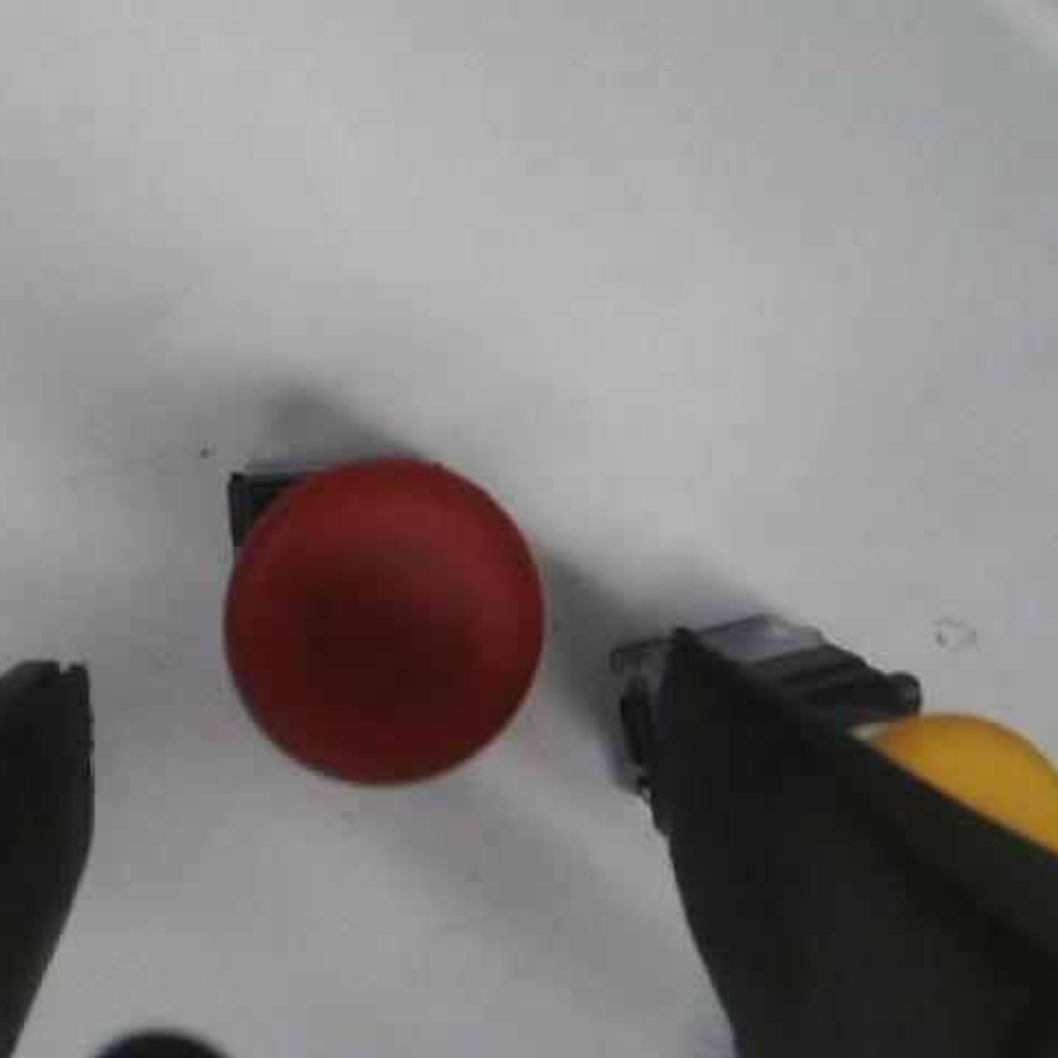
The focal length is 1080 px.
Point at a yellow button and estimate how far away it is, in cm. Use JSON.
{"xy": [995, 783], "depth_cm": 13.8}
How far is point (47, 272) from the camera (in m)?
0.193
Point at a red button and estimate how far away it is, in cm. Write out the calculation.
Location: (380, 616)
Edges: (372, 460), (397, 783)
Apparent size = sqrt((397 - 372)^2 + (783 - 460)^2) = 324 px
Actual size ≈ 3.9 cm
Distance = focal length * actual size / apparent size = 1080 * 3.9 / 324 = 13.0 cm
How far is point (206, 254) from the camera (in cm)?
19.6
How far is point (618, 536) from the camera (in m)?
0.209
